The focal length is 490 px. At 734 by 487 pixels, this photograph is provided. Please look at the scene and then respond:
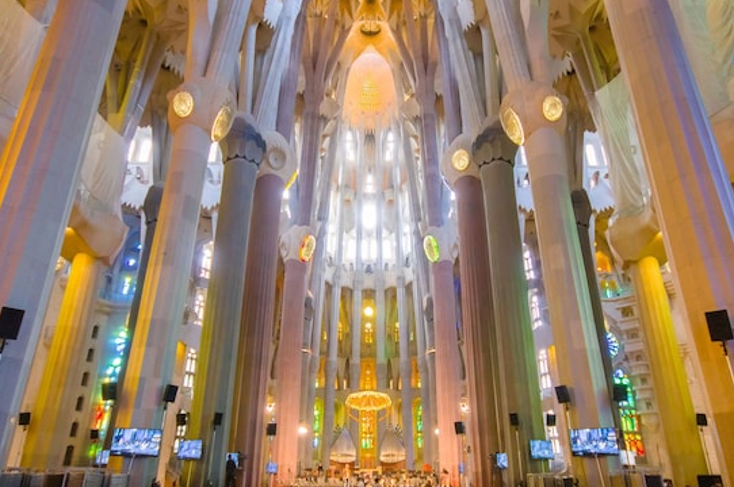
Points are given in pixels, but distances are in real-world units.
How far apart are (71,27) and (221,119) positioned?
8.65m

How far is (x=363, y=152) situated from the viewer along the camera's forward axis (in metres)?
49.3

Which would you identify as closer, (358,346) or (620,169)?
(620,169)

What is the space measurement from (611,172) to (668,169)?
30.8 feet

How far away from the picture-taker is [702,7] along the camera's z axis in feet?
48.1

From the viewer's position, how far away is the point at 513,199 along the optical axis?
73.6 feet

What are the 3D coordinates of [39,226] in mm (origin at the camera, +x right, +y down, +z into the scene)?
(-5932, -274, 9009)

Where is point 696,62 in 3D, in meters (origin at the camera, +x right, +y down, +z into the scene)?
(9.57, -5.18, 14.60)

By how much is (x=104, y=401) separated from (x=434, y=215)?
78.3 feet

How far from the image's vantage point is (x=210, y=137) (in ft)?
60.9

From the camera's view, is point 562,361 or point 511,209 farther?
point 511,209

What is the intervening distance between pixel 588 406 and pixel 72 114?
14767mm

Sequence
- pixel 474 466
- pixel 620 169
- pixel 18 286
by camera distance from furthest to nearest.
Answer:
pixel 474 466, pixel 620 169, pixel 18 286

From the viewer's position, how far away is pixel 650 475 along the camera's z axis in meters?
11.0

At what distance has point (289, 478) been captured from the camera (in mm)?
27513

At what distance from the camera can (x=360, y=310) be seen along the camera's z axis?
45.8 metres

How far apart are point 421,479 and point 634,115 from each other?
87.6 ft

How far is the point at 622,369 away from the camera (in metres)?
28.5

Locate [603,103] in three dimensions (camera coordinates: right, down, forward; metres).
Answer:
(9.04, -5.28, 19.15)

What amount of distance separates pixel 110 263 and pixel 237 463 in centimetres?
985

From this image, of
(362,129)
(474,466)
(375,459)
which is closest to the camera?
(474,466)

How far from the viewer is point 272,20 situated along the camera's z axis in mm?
27931

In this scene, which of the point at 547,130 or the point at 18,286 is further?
the point at 547,130
